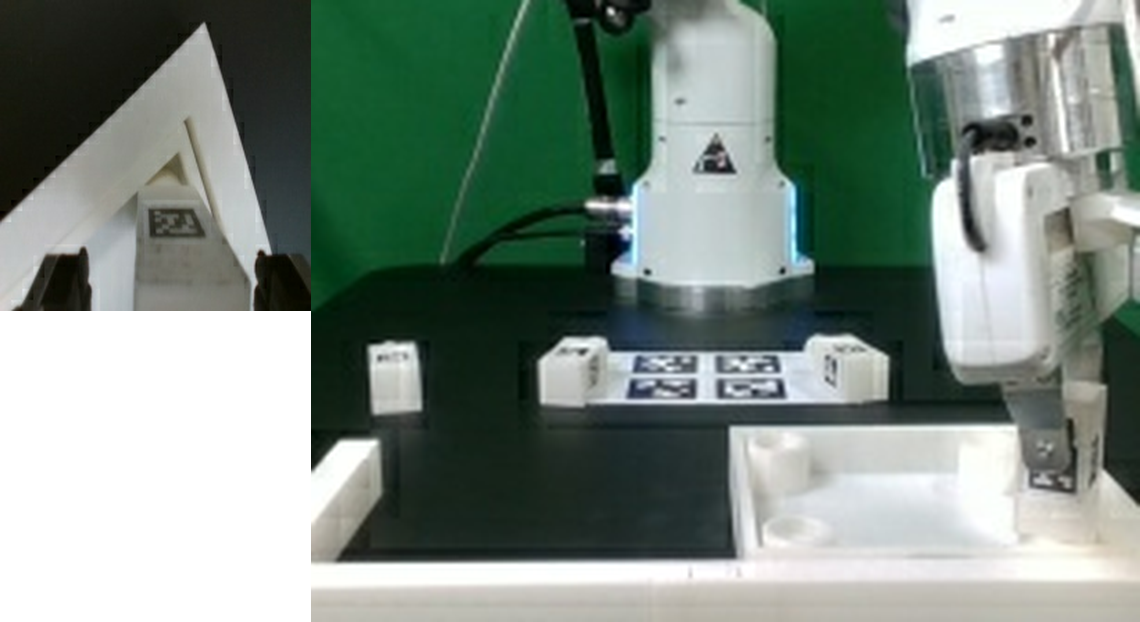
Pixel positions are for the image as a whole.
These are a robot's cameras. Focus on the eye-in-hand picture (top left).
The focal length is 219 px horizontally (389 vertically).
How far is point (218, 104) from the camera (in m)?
0.11
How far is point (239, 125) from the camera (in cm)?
14.4
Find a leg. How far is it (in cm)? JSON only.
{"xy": [174, 229], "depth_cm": 7.1}
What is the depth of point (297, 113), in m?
0.15
